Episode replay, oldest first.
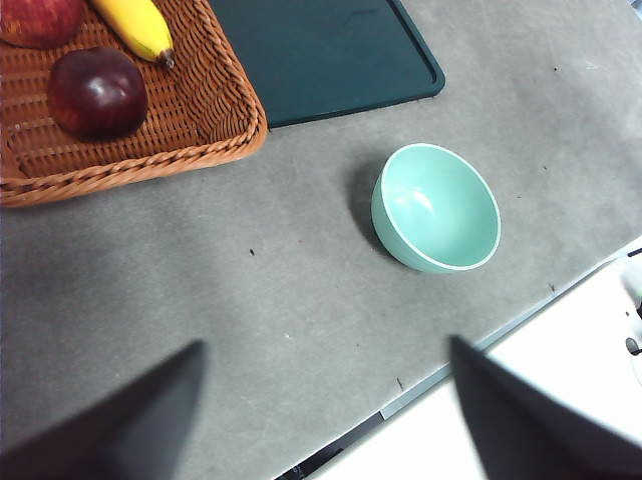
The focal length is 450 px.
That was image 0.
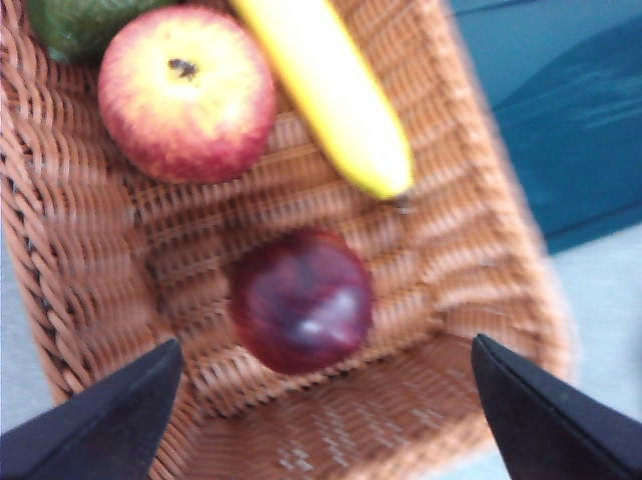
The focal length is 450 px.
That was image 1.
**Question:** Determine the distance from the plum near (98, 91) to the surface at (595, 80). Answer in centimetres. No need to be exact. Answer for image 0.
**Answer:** 69 centimetres

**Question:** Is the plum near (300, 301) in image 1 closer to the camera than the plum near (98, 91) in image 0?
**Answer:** yes

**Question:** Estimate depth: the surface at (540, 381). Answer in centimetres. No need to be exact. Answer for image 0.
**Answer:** 42 centimetres

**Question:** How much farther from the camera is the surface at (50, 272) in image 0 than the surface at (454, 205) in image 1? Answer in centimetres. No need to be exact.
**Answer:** 8 centimetres

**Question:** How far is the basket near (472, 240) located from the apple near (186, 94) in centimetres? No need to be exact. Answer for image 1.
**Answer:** 14 centimetres

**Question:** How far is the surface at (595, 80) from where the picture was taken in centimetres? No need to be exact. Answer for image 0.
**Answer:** 69 centimetres

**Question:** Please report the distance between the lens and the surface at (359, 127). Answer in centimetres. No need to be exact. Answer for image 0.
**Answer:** 46 centimetres

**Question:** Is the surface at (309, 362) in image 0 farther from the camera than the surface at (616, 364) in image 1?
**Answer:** yes

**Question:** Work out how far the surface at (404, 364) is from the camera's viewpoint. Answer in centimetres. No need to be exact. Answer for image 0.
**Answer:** 37 centimetres

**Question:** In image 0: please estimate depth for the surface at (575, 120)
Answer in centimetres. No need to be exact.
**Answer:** 62 centimetres

